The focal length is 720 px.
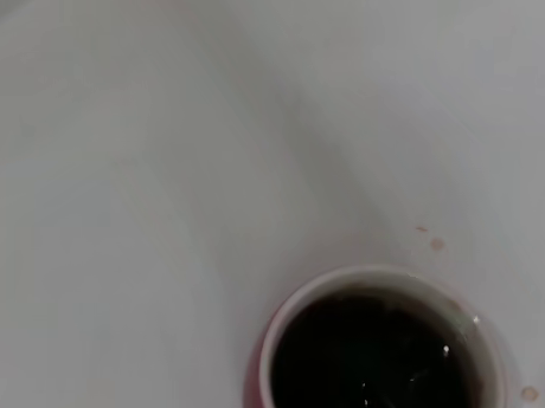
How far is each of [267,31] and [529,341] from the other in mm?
205

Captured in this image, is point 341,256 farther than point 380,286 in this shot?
Yes

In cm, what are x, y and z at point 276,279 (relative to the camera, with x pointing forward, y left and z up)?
(33.2, -0.2, -3.5)

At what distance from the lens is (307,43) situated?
1.264ft

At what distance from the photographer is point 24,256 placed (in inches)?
13.13

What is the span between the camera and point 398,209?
0.348m

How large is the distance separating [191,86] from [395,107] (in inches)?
4.17

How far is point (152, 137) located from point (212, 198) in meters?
0.045

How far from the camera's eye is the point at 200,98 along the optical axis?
37.0 cm

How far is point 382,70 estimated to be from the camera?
0.380 metres

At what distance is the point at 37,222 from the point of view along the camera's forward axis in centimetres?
34.0

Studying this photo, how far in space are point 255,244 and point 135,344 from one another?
0.071m

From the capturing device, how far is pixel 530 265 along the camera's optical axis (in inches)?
13.34

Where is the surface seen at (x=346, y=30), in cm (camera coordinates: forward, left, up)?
(39.0, -4.0, 9.4)

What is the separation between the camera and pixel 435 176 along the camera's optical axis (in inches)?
14.00

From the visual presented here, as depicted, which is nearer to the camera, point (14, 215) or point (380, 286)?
point (380, 286)

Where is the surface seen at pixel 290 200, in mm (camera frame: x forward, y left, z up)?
(349, -9, 2)

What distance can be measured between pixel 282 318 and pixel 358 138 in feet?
0.481

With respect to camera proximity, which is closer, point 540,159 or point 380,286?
point 380,286

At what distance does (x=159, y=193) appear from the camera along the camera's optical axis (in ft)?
1.142
